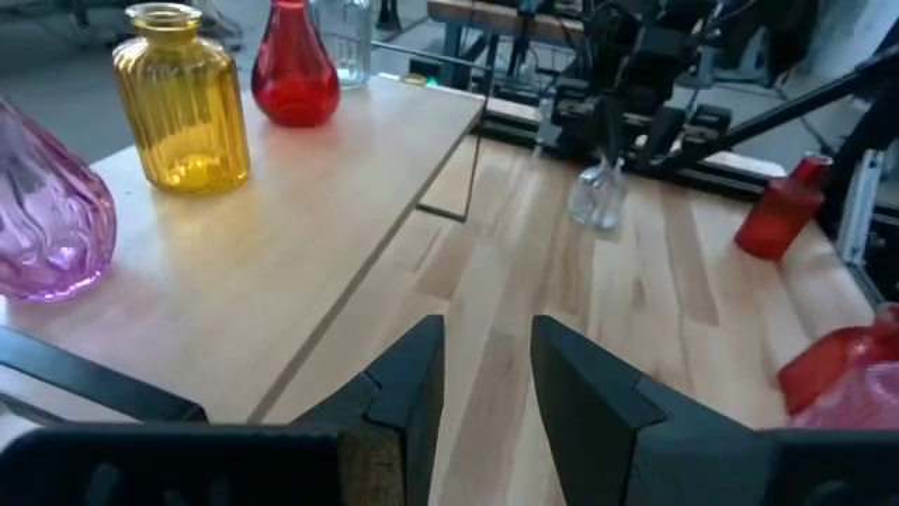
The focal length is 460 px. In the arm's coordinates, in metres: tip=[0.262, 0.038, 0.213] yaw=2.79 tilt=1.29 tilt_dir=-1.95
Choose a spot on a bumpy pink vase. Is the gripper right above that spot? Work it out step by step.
Bumpy pink vase: at (58, 210)
Where the gripper would land: (456, 499)
Error right in the image ~ -0.168 m
Error up in the image ~ 0.080 m
Image right, in the arm's axes = (cos(yaw), sin(yaw)) = (cos(2.79), sin(2.79)) = (-0.939, 0.344)
Image up, in the arm's axes = (-sin(yaw), cos(yaw)) = (-0.344, -0.939)
Move = error right * image right + error up * image up = -0.168 * (-0.939, 0.344) + 0.080 * (-0.344, -0.939) = (0.130, -0.133) m
Target = tip + move = (0.262, 0.038) + (0.130, -0.133) = (0.392, -0.095) m
Length of the move = sqrt(0.130**2 + (-0.133)**2) = 0.186 m
Lined up (within 0.02 m)? 0.186 >= 0.02, so no
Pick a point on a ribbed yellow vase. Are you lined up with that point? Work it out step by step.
Ribbed yellow vase: at (176, 69)
Where the gripper would land: (456, 499)
Error right in the image ~ -0.153 m
Error up in the image ~ 0.163 m
Image right, in the arm's axes = (cos(yaw), sin(yaw)) = (cos(2.79), sin(2.79)) = (-0.939, 0.344)
Image up, in the arm's axes = (-sin(yaw), cos(yaw)) = (-0.344, -0.939)
Move = error right * image right + error up * image up = -0.153 * (-0.939, 0.344) + 0.163 * (-0.344, -0.939) = (0.088, -0.206) m
Target = tip + move = (0.262, 0.038) + (0.088, -0.206) = (0.350, -0.168) m
Length of the move = sqrt(0.088**2 + (-0.206)**2) = 0.224 m
Lined up (within 0.02 m)? 0.224 >= 0.02, so no
